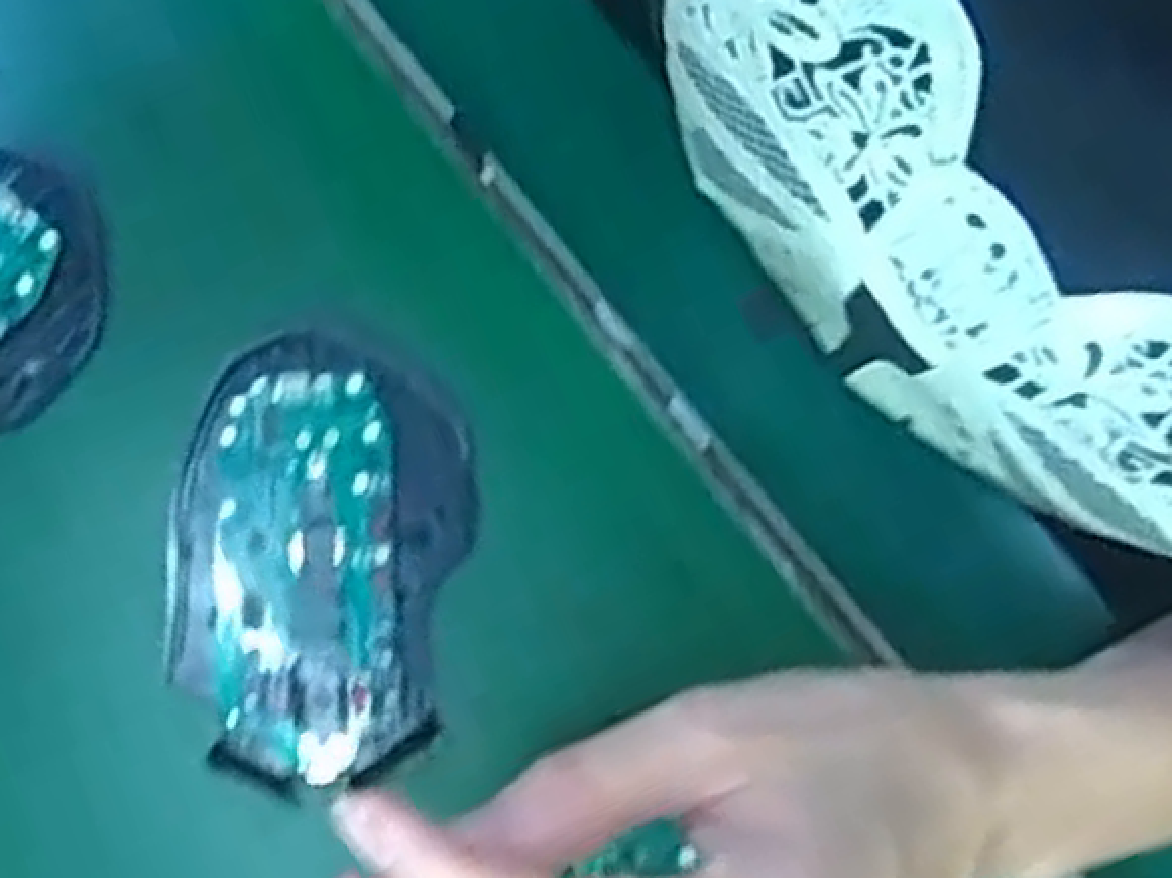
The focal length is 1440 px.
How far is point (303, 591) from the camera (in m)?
0.356
